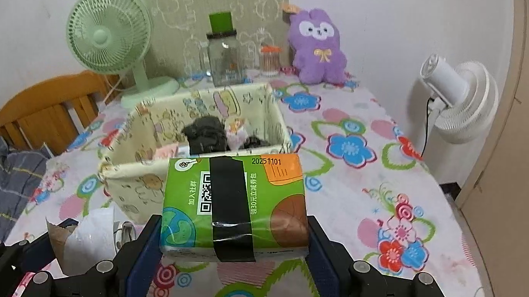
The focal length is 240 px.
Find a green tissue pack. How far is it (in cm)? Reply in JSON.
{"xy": [227, 208], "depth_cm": 10.8}
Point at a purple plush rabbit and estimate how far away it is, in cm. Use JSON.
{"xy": [319, 61], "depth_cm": 48.7}
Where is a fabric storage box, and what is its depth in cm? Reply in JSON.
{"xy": [133, 179], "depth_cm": 21.1}
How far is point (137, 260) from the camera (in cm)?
7.8
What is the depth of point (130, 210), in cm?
24.3
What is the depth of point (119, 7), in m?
0.364
